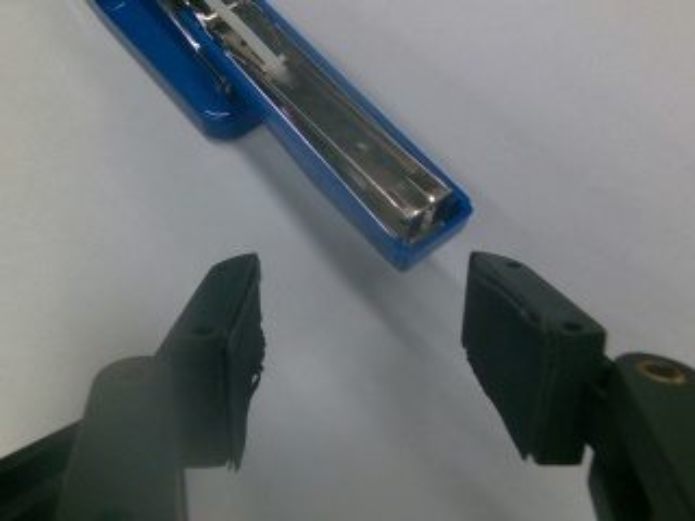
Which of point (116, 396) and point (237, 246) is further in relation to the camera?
point (237, 246)

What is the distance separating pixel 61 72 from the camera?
7.07 inches

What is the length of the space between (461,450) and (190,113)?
14.1 cm

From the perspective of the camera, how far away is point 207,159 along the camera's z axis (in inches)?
6.43

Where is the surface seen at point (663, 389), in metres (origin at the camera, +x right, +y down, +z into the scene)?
(0.041, 0.017, 0.063)

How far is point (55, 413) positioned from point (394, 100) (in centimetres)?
15.0

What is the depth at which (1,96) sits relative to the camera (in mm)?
175

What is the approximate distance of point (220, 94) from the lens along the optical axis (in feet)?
0.523

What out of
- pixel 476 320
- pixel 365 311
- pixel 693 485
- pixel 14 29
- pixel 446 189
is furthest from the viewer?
pixel 14 29

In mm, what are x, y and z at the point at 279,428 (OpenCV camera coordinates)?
(-19, 47, 130)

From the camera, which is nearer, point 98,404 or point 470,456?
point 98,404

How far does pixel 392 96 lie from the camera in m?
0.173

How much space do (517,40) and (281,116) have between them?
106 mm

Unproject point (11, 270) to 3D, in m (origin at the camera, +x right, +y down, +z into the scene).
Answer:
(-0.110, 0.003, 0.148)

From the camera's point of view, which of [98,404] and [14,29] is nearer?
[98,404]

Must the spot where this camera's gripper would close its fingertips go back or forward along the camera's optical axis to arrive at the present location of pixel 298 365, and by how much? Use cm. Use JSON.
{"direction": "forward", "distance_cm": 2.4}

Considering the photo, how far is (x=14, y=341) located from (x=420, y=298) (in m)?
0.125

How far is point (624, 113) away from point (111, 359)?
0.188 metres

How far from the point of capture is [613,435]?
0.066 m

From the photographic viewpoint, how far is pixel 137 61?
0.180 meters

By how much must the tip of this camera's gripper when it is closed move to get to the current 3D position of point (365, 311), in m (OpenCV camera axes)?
(0.003, 0.009, 0.030)

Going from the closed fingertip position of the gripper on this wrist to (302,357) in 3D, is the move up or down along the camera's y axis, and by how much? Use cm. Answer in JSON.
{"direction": "down", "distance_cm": 2.2}

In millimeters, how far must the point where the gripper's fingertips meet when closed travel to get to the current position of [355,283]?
33

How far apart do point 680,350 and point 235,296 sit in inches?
5.06

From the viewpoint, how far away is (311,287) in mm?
145

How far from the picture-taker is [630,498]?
6.2 centimetres

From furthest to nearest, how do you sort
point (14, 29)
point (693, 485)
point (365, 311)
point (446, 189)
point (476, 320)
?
1. point (14, 29)
2. point (365, 311)
3. point (446, 189)
4. point (476, 320)
5. point (693, 485)
